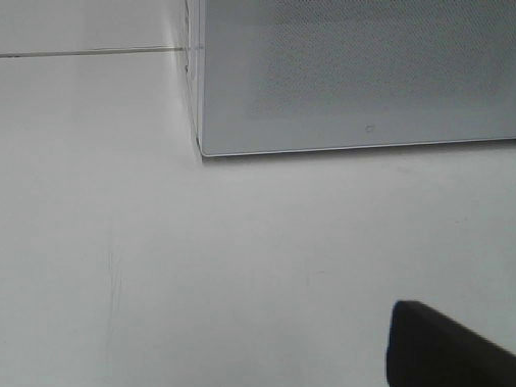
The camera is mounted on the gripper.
1. Checking alignment with the microwave located at (x=288, y=76): does the arm go left or right?
right
2. In the direction the gripper is pointing, how far off is the microwave located at (x=288, y=76) in inches? Digits only.
14.7
3. Up or down from the gripper's aim in the wrist cam: how far to the microwave located at (x=288, y=76) in inches? Digits only. Positive means up.
1.3
